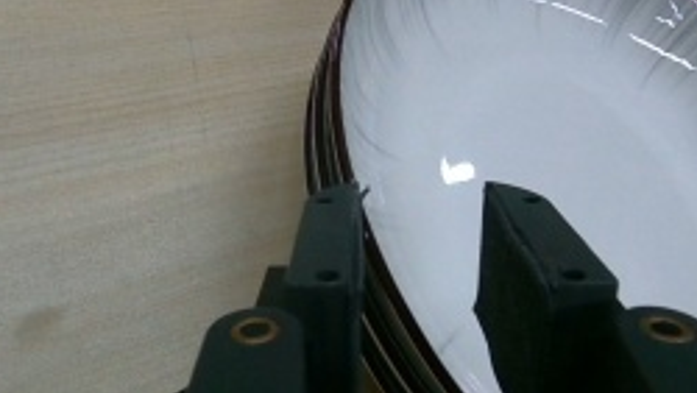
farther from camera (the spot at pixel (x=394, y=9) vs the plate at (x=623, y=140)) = plate at (x=623, y=140)
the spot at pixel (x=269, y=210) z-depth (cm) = 16
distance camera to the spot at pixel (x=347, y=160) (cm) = 11
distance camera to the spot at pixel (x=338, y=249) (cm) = 8
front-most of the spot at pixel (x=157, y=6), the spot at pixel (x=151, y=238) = spot at pixel (x=151, y=238)
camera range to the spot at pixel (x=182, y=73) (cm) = 17
